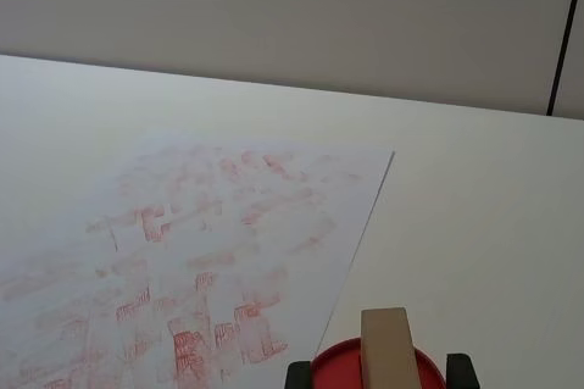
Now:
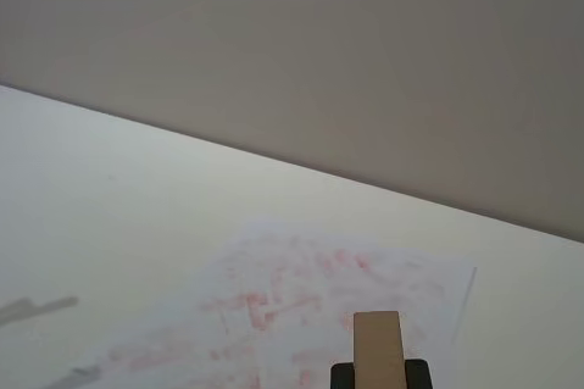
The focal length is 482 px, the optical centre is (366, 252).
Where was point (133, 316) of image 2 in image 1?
[8, 247]
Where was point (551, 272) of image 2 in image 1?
[470, 144]
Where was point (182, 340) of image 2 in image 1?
[65, 263]
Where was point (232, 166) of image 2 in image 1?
[123, 86]
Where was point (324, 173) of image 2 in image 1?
[227, 80]
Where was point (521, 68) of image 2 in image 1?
out of view
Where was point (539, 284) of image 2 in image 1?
[457, 158]
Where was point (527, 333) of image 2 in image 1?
[444, 205]
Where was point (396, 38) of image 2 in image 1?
out of view
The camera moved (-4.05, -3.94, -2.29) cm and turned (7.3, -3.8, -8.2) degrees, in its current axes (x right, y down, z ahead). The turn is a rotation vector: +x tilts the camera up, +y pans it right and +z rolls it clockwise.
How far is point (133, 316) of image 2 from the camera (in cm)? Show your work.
Match in image 1: (8, 247)
Lens distortion: small
Without the rotation = (8, 247) rotated by (-7.3, 3.8, 8.2) degrees = (55, 261)
Disparity in x = 55 - 133 = -78 px
Pixels from centre = 55 - 366 = -311 px
Depth = (focal length × move right - pixels from centre × move ahead) / disparity = (482 × (-4.05) - (-311) × (-2.29)) / (-78) = (-1952.1 - 712.19) / (-78) = -2664.29 / (-78) = 34.2 cm
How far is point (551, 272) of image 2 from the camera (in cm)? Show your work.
Match in image 1: (470, 144)
Lens distortion: small
Without the rotation = (470, 144) rotated by (-7.3, 3.8, 8.2) degrees = (512, 224)
Disparity in y = 224 - 272 = -48 px
Pixels from centre = 224 - 252 = -28 px
Depth = (focal length × move down - pixels from centre × move ahead) / disparity = (482 × (-3.94) - (-28) × (-2.29)) / (-48) = (-1899.08 - 64.12) / (-48) = -1963.2 / (-48) = 40.9 cm
